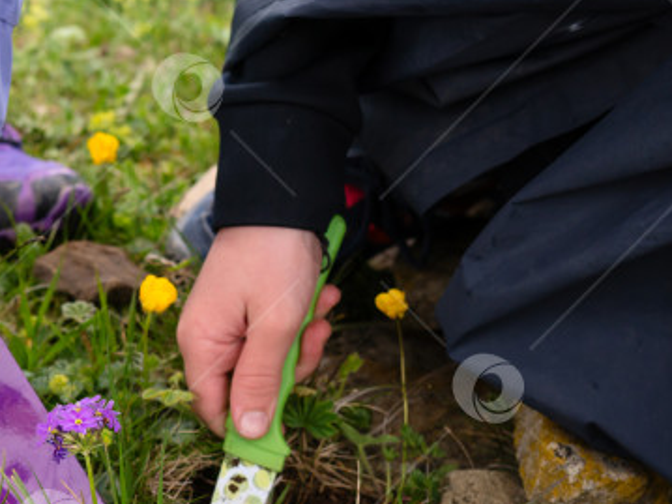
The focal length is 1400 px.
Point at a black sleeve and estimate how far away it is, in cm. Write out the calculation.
Pixel: (291, 124)
Opposite edges: (251, 223), (332, 21)
Apparent size = sqrt((332 - 251)^2 + (223 - 21)^2) = 218 px
True size ≈ 12.5 cm
Distance = focal length * true size / apparent size = 1400 * 12.5 / 218 = 80.3 cm
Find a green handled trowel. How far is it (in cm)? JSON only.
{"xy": [257, 452], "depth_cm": 77.5}
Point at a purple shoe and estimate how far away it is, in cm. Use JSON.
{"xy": [25, 190], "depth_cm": 98.4}
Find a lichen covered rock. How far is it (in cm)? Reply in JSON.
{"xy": [586, 480], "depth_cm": 75.3}
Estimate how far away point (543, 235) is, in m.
0.757
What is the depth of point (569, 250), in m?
0.749
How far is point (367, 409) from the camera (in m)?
0.848
